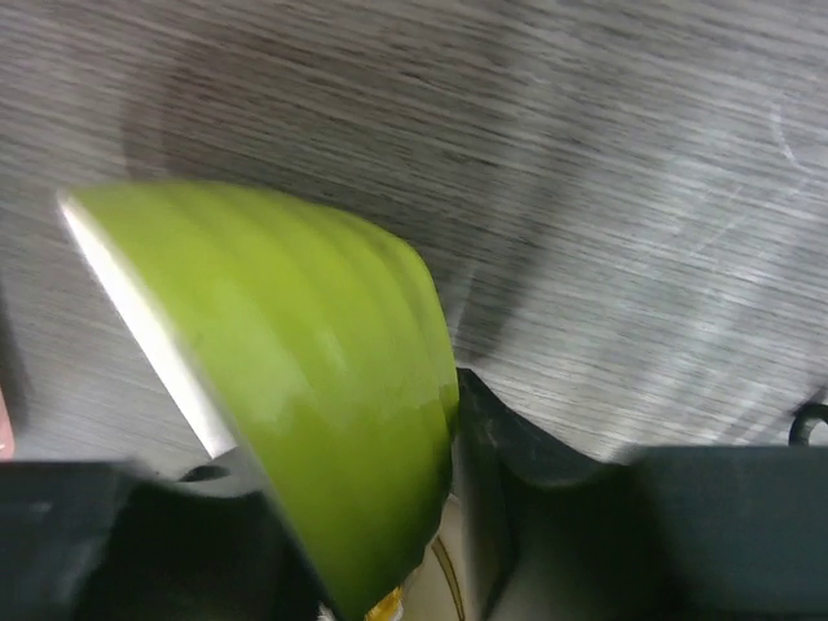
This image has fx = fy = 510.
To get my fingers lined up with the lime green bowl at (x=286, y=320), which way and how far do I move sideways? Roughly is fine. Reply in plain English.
The sideways correction needed to align the end effector with the lime green bowl is 2 cm to the left.
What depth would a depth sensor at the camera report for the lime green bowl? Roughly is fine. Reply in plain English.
From the lens, the lime green bowl is about 8 cm away.
